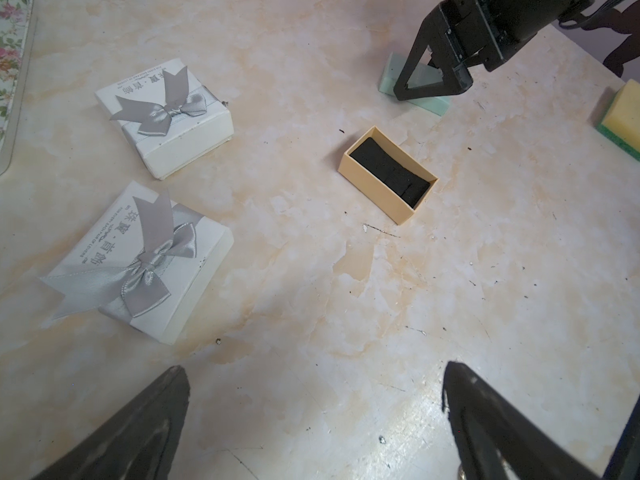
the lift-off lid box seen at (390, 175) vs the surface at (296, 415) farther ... The lift-off lid box seen at (390, 175).
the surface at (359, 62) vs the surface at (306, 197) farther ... The surface at (359, 62).
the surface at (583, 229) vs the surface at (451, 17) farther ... The surface at (583, 229).
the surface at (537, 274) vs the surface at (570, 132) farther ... The surface at (570, 132).
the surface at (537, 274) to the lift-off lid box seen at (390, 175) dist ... 163 millimeters.
